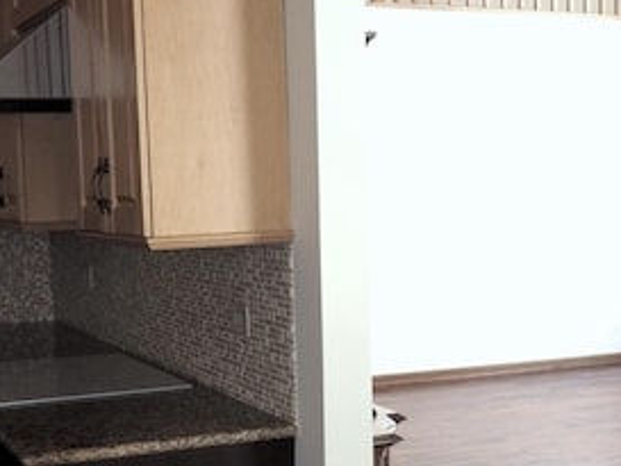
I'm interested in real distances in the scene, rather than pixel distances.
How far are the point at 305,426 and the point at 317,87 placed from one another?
76cm

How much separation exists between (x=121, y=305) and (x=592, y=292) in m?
5.69

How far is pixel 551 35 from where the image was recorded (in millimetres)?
9084

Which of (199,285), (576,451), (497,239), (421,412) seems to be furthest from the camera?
(497,239)

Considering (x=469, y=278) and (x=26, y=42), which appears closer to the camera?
(x=26, y=42)

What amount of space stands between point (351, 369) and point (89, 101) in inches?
38.5

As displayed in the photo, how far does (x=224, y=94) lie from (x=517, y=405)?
5.38 metres

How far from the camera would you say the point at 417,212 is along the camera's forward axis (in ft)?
28.5

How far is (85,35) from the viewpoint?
314 centimetres

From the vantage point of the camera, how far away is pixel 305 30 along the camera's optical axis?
9.01 ft

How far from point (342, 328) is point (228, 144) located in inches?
19.3

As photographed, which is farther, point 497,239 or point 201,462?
point 497,239

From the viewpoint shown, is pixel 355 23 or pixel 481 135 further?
pixel 481 135

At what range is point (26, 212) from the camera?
4212 mm

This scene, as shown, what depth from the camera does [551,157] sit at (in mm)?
9154

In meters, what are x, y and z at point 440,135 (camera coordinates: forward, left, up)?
(8.75, -0.91, 0.68)

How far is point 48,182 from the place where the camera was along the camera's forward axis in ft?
13.8

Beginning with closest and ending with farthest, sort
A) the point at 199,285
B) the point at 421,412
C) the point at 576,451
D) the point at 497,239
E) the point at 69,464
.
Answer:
the point at 69,464, the point at 199,285, the point at 576,451, the point at 421,412, the point at 497,239

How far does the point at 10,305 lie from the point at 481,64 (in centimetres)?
458

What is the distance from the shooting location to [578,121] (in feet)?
30.3

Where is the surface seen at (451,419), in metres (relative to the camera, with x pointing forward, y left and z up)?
(7.42, -0.85, -1.13)

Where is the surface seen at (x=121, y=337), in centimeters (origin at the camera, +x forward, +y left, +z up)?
(442, 67, -37)

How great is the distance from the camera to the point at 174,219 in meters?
2.79
